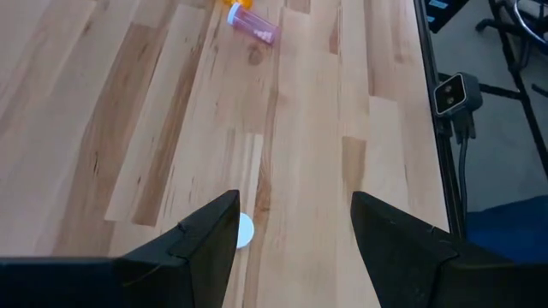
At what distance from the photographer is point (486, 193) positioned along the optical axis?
1411 millimetres

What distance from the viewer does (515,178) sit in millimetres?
1496

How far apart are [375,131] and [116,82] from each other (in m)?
0.30

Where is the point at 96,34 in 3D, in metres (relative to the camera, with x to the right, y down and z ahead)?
(-0.203, -0.138, 0.311)

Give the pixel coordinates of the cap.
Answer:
[242, 230]

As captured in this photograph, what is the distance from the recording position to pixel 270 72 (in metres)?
0.34

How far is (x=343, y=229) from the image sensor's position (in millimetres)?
289

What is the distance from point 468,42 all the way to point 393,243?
2352 millimetres

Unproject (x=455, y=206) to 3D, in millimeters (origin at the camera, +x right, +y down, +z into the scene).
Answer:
(215, 60, 329)

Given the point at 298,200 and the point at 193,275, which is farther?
the point at 298,200

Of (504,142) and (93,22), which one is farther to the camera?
(504,142)

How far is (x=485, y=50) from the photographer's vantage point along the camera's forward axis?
1886 millimetres

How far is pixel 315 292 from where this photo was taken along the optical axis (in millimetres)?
260

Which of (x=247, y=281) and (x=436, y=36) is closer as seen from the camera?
(x=247, y=281)

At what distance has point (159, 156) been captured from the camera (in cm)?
27.5

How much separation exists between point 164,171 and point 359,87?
0.26m

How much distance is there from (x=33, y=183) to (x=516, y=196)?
1.92 meters

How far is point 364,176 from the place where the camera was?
0.32m
